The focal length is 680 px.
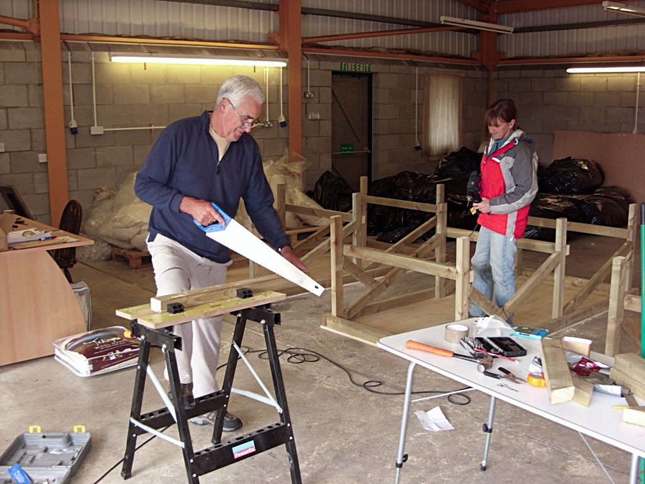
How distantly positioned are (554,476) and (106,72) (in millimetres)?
7198

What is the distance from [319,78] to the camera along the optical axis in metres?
10.5

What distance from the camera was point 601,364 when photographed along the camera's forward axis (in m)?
2.45

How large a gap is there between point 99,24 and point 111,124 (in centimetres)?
123

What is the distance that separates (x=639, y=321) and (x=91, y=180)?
702 centimetres

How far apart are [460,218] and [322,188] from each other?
2190mm

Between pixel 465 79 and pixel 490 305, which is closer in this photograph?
pixel 490 305

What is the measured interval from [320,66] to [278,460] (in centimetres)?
809

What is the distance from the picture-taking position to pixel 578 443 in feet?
11.5

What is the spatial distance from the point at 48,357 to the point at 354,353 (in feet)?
7.11

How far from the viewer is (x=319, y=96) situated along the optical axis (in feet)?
34.8

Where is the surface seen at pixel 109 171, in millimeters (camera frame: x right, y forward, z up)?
(-2695, 8578, 888)

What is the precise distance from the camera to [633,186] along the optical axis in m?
10.3

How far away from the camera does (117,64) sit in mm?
8461

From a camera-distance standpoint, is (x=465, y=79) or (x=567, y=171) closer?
(x=567, y=171)

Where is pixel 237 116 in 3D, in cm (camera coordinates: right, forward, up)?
(-40, 320, 59)

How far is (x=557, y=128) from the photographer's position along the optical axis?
41.3ft

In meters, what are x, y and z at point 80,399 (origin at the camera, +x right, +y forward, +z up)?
(-1.45, 4.07, -0.94)

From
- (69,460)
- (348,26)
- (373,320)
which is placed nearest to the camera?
(69,460)

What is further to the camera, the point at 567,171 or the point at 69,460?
the point at 567,171

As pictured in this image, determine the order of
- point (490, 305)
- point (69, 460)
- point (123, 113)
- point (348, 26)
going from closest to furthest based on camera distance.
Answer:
point (69, 460) → point (490, 305) → point (123, 113) → point (348, 26)

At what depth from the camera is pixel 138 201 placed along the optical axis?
7.65m

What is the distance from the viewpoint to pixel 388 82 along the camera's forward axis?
459 inches
